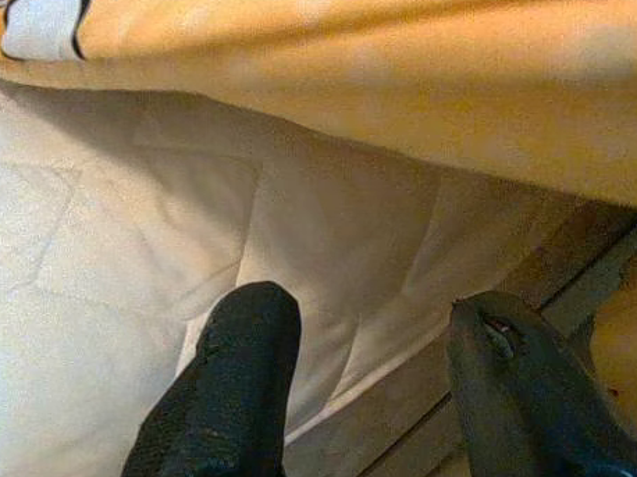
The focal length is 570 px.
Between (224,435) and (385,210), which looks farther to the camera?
(385,210)

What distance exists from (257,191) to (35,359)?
0.494 ft

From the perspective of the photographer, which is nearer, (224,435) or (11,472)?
(224,435)

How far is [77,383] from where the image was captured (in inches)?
11.31

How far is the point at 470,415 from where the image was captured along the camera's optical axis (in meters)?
0.085

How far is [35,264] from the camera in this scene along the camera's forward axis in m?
0.319

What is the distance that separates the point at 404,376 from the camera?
0.399 m

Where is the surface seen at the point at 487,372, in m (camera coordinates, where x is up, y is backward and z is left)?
(-0.019, -0.078, -0.024)

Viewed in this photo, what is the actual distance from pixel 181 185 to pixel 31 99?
14.9cm

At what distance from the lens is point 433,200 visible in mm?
363

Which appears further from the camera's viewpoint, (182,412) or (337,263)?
(337,263)

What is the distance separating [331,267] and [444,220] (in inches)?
3.36

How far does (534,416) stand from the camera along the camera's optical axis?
0.065 m

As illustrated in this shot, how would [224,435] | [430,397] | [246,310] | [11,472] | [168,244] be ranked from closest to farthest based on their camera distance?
[224,435]
[246,310]
[11,472]
[168,244]
[430,397]

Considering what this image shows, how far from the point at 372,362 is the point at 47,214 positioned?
0.713 ft

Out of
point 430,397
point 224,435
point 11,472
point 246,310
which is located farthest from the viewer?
point 430,397

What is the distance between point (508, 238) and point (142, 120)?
26.1 cm

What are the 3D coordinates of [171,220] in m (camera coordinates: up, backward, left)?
(0.010, -0.332, 0.085)

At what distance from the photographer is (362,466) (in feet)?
1.615

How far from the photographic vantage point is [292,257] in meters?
0.330

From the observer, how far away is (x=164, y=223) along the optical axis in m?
0.332

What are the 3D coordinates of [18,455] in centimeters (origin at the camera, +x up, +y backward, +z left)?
(-10.6, -27.3, 14.6)

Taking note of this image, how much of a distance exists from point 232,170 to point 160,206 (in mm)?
48
